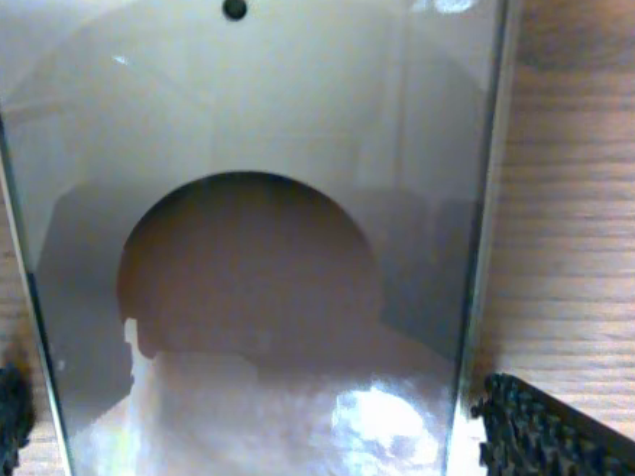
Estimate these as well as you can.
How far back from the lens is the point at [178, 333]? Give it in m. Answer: 0.082 meters
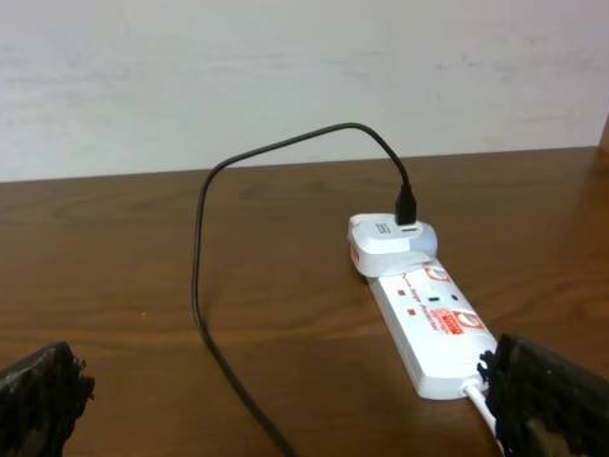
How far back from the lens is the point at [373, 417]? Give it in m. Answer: 0.262 meters
